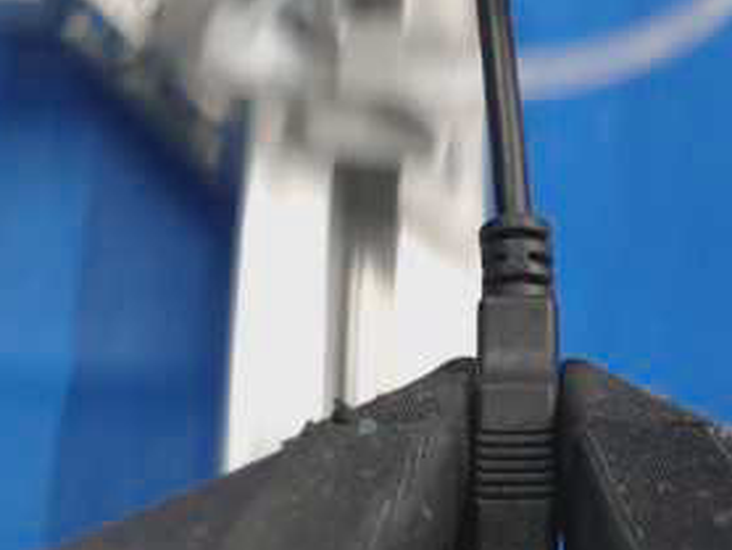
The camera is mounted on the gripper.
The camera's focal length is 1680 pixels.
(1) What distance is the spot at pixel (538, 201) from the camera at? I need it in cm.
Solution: Estimated at 24 cm.
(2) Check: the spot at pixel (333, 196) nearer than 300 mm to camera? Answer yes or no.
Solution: Yes
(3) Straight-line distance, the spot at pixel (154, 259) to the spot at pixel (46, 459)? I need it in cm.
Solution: Around 3 cm, point to point.
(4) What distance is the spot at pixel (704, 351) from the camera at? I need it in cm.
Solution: That's 23 cm.
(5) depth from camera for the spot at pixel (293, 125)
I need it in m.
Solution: Its depth is about 0.21 m.
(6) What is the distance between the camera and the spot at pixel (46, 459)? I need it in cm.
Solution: Depth: 22 cm.
